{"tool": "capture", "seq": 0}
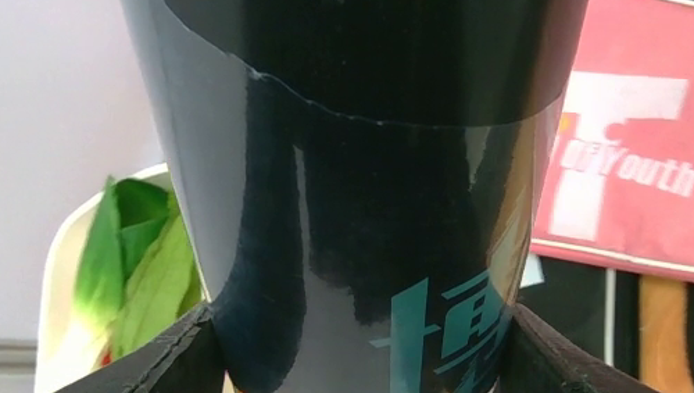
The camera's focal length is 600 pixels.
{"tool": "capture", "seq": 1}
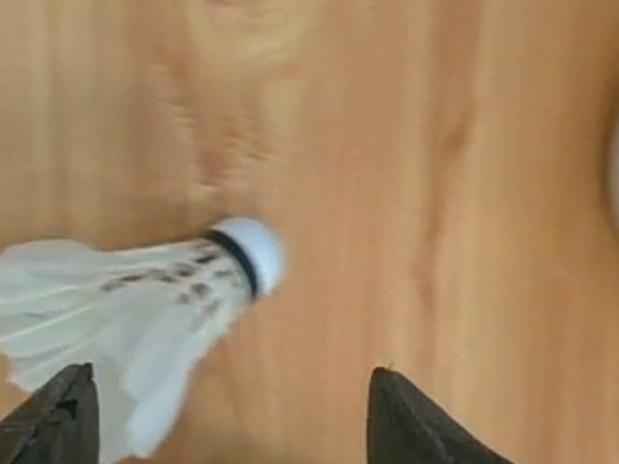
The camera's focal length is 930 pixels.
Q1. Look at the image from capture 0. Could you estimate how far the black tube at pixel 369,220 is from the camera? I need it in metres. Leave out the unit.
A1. 0.086

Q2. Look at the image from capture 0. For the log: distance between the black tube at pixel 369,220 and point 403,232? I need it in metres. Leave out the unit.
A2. 0.006

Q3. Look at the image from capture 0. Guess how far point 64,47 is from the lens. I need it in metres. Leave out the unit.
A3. 0.601

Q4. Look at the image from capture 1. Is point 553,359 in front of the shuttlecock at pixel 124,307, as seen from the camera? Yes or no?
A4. no

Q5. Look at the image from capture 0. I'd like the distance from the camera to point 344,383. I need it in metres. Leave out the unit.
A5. 0.109

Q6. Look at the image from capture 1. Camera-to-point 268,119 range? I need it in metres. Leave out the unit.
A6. 0.301

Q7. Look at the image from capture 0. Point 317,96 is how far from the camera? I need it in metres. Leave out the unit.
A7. 0.075

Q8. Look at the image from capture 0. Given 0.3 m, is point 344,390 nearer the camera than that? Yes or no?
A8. yes

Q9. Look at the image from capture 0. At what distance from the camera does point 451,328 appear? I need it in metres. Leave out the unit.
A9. 0.104

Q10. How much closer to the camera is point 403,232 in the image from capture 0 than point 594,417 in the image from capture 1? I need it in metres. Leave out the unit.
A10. 0.296

